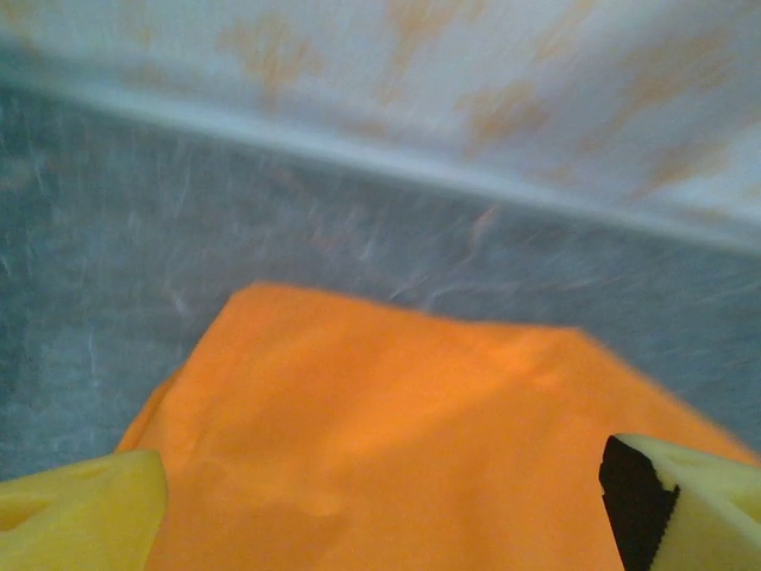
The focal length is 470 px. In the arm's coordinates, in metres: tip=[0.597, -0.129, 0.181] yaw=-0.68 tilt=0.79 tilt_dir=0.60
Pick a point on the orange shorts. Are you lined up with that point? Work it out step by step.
Orange shorts: pixel (392, 452)
Spot straight below the gripper: (299, 443)
Error right in the image ≈ 0.048 m
Error up in the image ≈ -0.005 m
Image right, in the arm's axes = (cos(yaw), sin(yaw)) = (cos(-0.68), sin(-0.68)) = (0.778, -0.629)
Image up, in the arm's axes = (-sin(yaw), cos(yaw)) = (0.629, 0.778)
Move = error right × image right + error up × image up = 0.048 × (0.778, -0.629) + (-0.005) × (0.629, 0.778) = (0.034, -0.034) m
New position = tip + move = (0.597, -0.129) + (0.034, -0.034) = (0.631, -0.163) m
Distance to move = √(0.034² + (-0.034)²) = 0.048 m
Lined up (within 0.02 m)? 0.048 ≥ 0.02, so no
